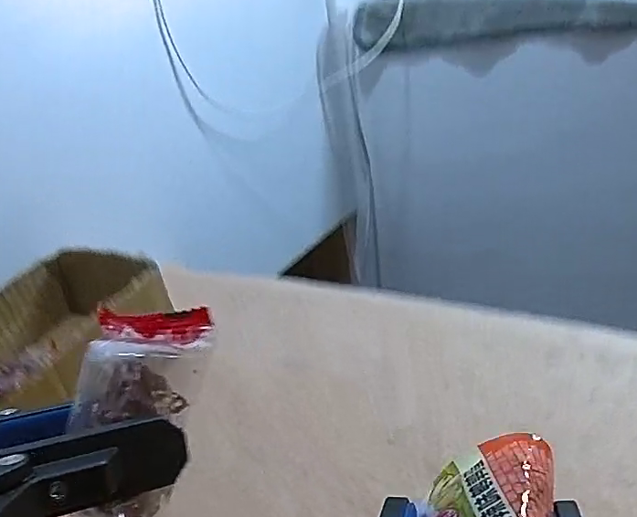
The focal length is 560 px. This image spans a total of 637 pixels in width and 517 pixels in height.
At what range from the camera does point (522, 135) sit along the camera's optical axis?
2.270ft

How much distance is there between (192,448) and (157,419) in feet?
0.548

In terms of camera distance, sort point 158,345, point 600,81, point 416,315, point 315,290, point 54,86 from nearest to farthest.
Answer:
1. point 158,345
2. point 416,315
3. point 315,290
4. point 54,86
5. point 600,81

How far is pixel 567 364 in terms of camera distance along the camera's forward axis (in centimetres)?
28.6

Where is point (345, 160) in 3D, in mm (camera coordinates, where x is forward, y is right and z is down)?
(843, 35, -147)

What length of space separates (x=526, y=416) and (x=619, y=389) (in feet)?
0.177

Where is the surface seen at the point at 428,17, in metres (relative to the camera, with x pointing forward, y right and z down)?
(0.694, 0.124, -0.323)

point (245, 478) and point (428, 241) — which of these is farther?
point (428, 241)

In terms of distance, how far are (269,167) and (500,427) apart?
53.0 centimetres

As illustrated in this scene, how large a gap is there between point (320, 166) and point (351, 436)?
0.582 metres

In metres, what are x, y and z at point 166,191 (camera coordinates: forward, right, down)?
(0.593, -0.165, -0.076)

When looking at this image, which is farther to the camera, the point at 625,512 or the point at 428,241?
the point at 428,241

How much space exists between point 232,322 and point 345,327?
0.089 meters

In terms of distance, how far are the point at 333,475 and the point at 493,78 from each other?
22.97 inches

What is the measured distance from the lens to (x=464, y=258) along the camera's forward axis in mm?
822

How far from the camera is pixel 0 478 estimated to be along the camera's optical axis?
103 mm

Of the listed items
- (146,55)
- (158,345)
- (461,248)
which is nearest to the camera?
(158,345)

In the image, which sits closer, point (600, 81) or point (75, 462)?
point (75, 462)

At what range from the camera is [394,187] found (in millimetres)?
843

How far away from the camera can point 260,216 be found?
28.47 inches

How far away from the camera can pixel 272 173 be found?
730 mm

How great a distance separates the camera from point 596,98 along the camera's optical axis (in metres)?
0.614

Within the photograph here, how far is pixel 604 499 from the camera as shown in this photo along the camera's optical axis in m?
0.202
